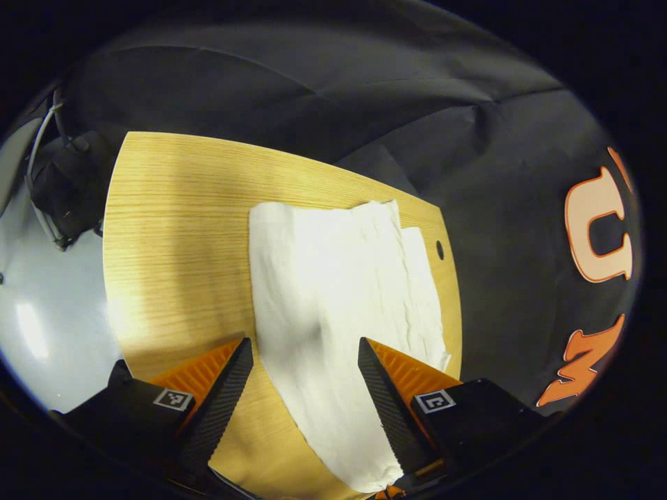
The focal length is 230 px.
* **the spot at pixel (208, 383) camera range:** 79 mm
* **estimated depth of the spot at pixel (187, 186):** 147 mm
* **the spot at pixel (313, 218) distance from lens:** 225 mm
* **Distance (the spot at pixel (313, 218), the spot at pixel (207, 196)):** 107 mm
* **the spot at pixel (379, 201) range from camera:** 340 mm
* **farthest of the spot at pixel (439, 285) and the spot at pixel (207, 196):** the spot at pixel (439, 285)
* **viewer distance to the spot at pixel (209, 150):** 164 mm
